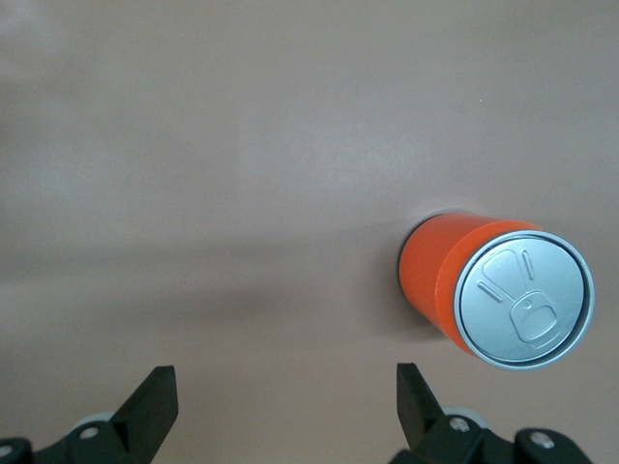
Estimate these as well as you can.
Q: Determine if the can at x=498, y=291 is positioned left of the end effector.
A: no
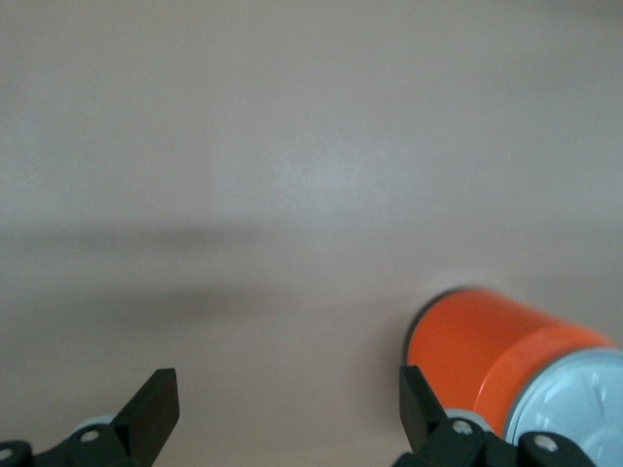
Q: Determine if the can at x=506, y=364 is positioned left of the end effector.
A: no
